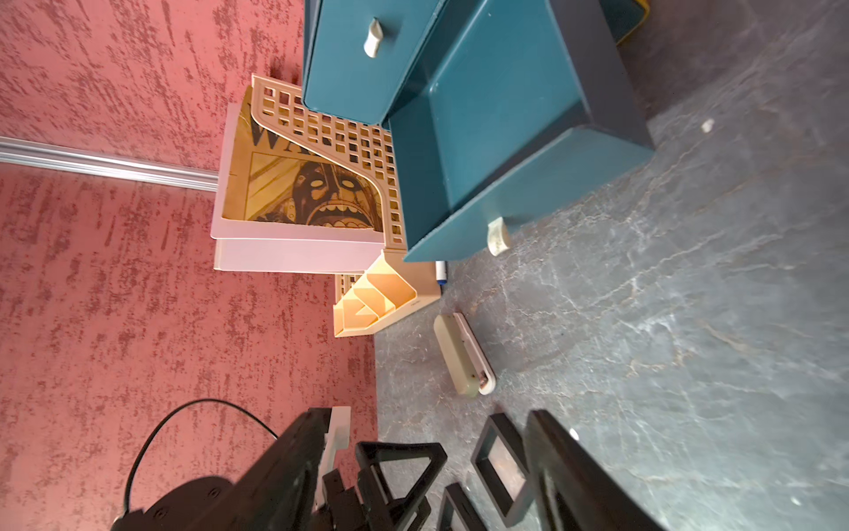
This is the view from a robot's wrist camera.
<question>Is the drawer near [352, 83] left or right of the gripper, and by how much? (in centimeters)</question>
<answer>left: 6.1 centimeters</answer>
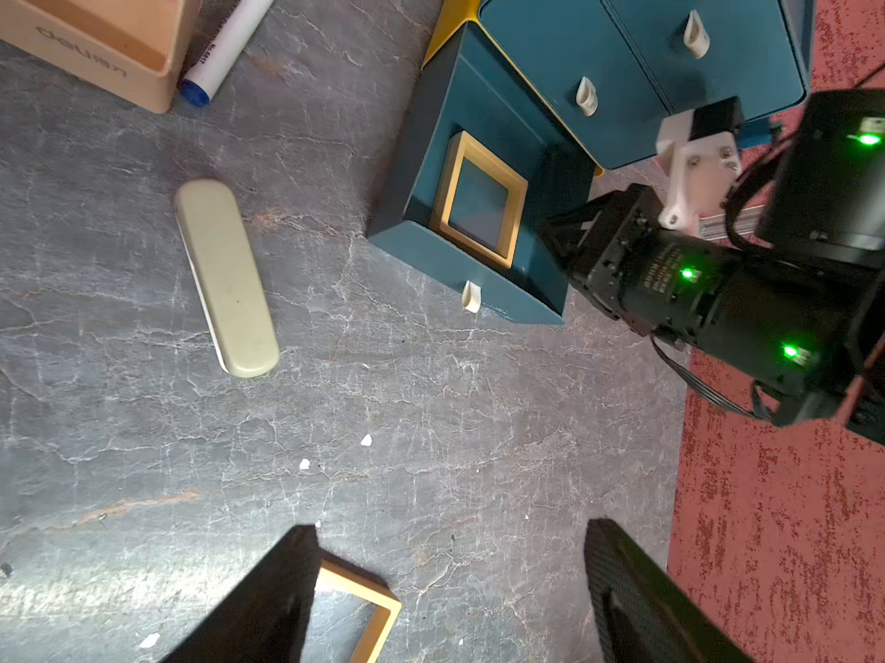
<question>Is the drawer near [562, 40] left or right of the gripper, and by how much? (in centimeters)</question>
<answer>right: 7.8 centimeters</answer>
